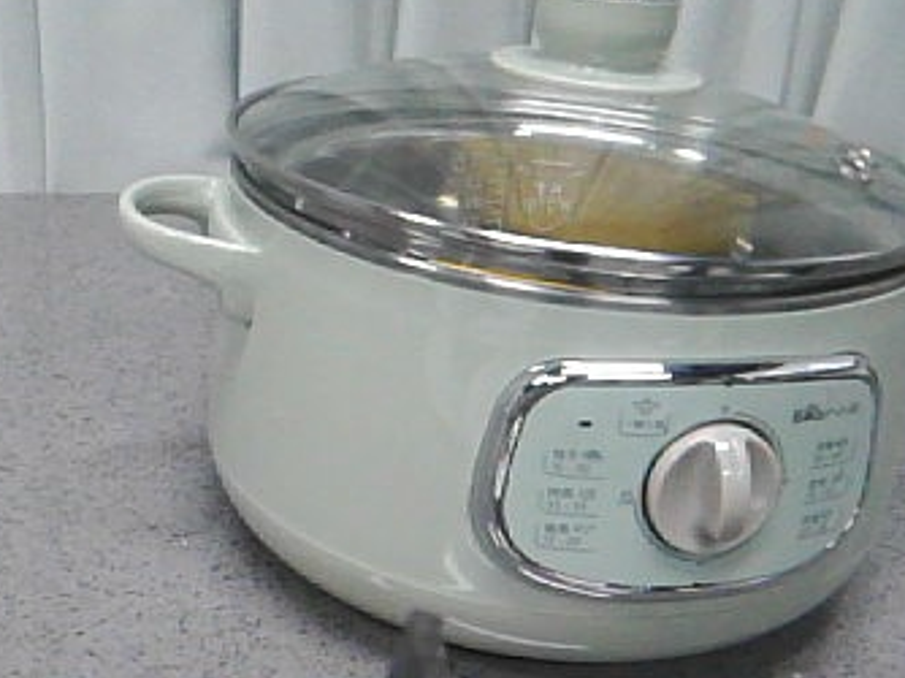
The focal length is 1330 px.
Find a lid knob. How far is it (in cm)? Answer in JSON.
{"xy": [605, 20], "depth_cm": 41.3}
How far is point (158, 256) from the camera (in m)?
0.407
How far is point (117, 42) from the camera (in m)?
0.774
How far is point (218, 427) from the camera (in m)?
0.456
